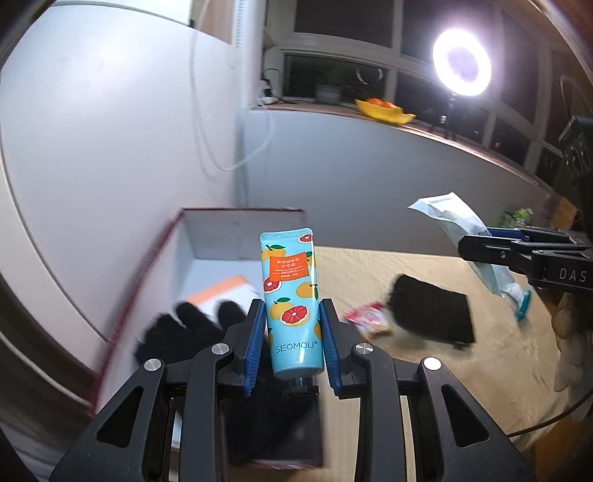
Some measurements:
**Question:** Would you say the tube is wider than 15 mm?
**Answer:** Yes.

